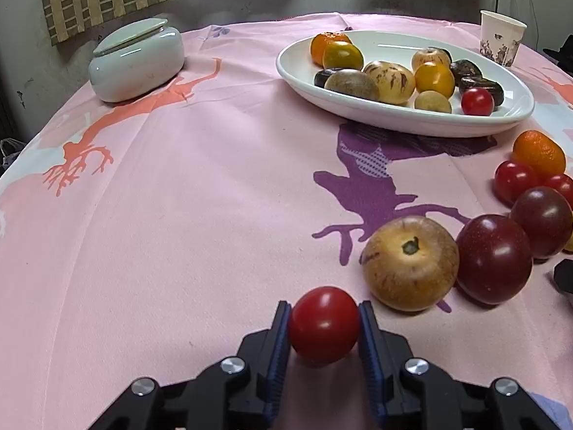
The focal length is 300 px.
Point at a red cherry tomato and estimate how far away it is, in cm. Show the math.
Pixel: (324, 325)
Edges: (297, 352), (352, 298)
Size in pixels = √((352 - 297)² + (352 - 298)²) = 77 px
Real size ≈ 2.8 cm
Distance = focal length × real size / size in pixels = 300 × 2.8 / 77 = 10.9 cm
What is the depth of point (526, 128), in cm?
23.4
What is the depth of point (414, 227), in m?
0.119
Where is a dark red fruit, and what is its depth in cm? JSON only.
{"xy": [495, 256], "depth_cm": 11.0}
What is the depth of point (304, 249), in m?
0.149
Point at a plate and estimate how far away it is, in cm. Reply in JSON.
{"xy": [370, 47], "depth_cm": 32.1}
